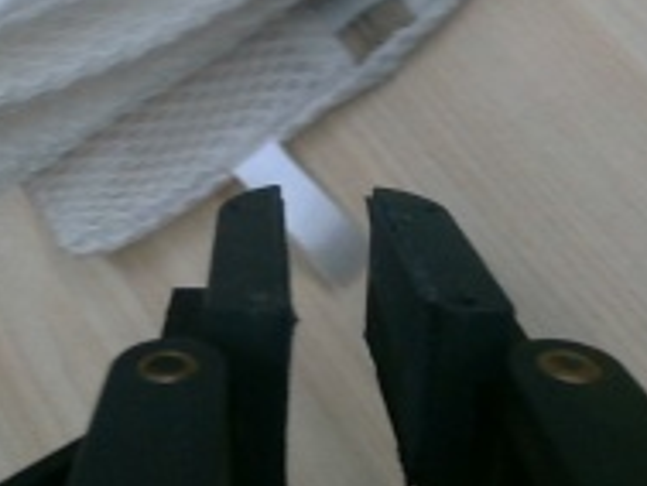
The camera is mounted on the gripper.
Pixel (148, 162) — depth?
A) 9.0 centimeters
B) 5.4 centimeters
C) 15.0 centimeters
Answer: C
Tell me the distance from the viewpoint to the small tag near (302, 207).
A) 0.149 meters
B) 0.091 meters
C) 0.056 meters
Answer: A
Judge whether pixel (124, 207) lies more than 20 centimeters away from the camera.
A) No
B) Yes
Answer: A
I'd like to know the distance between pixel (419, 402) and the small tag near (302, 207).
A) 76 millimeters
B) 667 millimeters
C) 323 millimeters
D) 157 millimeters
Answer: A
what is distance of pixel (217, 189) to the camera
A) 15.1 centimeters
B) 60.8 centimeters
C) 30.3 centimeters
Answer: A
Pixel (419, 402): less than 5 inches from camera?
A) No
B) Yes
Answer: B
